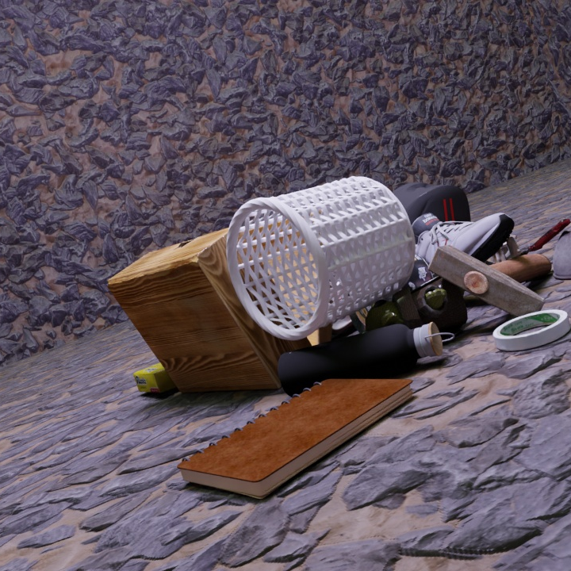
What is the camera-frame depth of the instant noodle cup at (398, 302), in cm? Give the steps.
Opposite edges: (357, 331), (428, 261)
Physical span across the line of sight ≈ 16.0 cm
Apparent span = sqrt((428 - 357)^2 + (331 - 261)^2) = 100 px
Focal length ≈ 730 px
Distance = focal length * physical span / apparent span = 730 * 16.0 / 100 = 116.8 cm
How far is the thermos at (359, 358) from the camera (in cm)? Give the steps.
Opposite edges: (279, 381), (442, 339)
Physical span across the line of sight ≈ 21.4 cm
Apparent span = sqrt((442 - 279)^2 + (381 - 339)^2) = 168 px
Distance = focal length * physical span / apparent span = 730 * 21.4 / 168 = 93.0 cm
